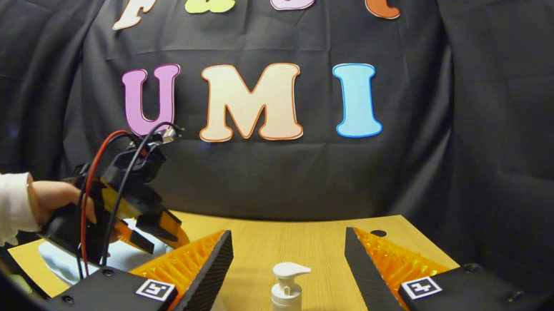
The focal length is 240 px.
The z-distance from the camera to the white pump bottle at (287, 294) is 29.2 centimeters.
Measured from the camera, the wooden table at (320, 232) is 77.0 centimeters away.
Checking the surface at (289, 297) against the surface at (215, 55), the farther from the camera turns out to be the surface at (215, 55).
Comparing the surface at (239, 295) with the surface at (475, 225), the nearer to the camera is the surface at (239, 295).
